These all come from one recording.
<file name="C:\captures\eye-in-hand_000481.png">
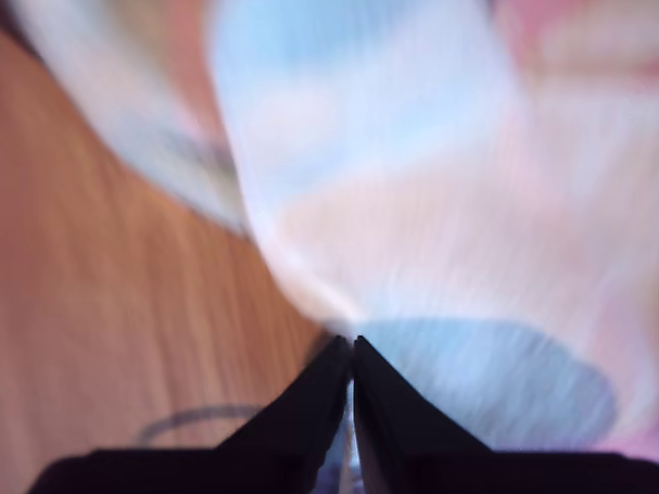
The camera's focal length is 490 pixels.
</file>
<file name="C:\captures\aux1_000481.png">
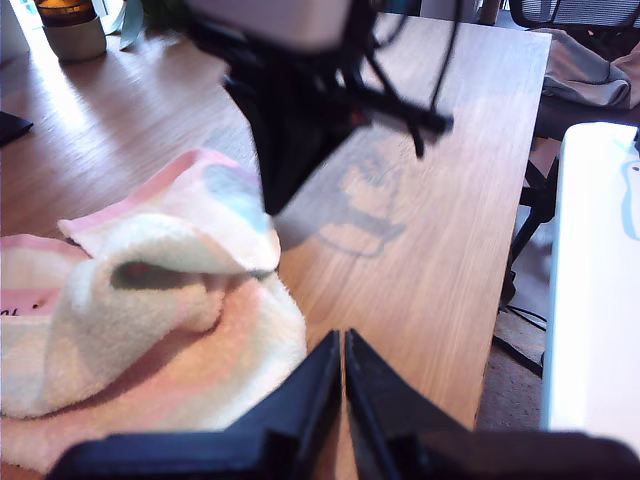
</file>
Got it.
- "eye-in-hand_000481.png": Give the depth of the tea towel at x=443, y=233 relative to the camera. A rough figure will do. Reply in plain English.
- The tea towel at x=443, y=233 lies at roughly 6 inches from the camera.
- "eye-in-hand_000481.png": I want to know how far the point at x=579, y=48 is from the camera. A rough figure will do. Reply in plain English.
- The camera depth at the point at x=579, y=48 is 7 inches.
